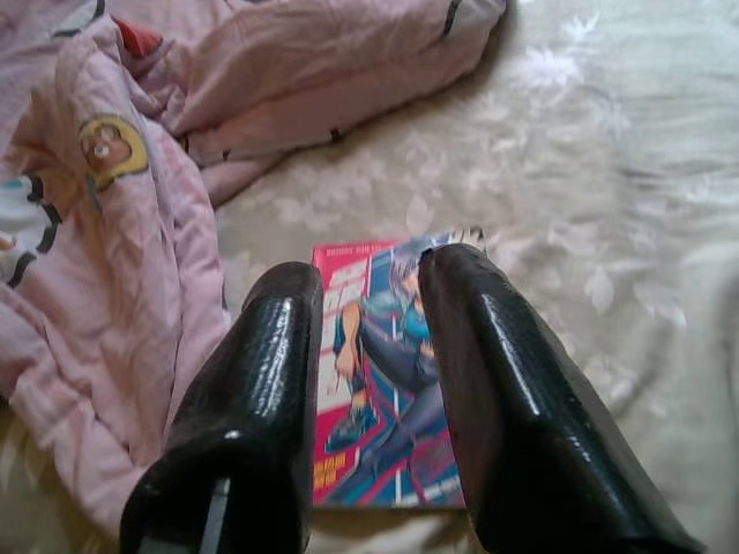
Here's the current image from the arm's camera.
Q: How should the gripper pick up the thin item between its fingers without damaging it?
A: Gently, by its edges, without creasing it.
Q: What depth does the camera see the glossy flat comic book near <380, 371> at?
A: roughly 30.6 centimeters
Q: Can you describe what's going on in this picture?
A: Two shiny black gripper fingers reach over a colourful comic-style book lying on a pale bedsheet with a leaf or flower pattern. A rumpled pink blanket with cartoon prints is bunched up on the left and along the top.
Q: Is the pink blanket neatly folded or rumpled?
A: Rumpled and bunched up.
